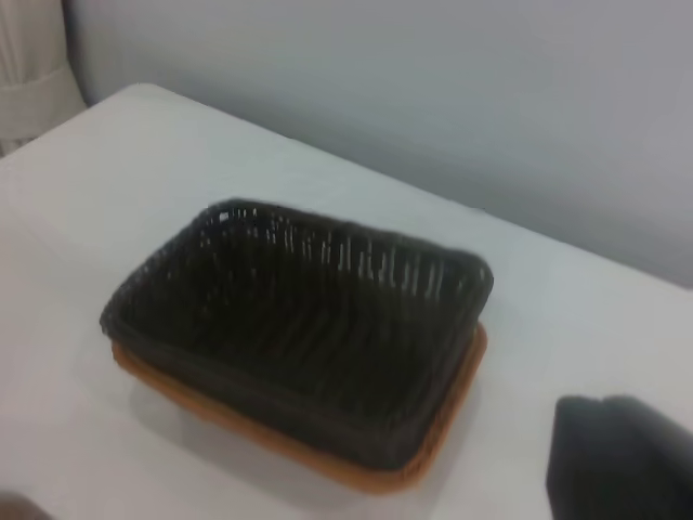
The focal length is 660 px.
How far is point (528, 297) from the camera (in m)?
0.709
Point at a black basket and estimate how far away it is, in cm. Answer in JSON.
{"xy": [304, 314], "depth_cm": 68.2}
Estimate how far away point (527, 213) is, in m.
0.838
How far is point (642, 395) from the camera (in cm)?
62.8
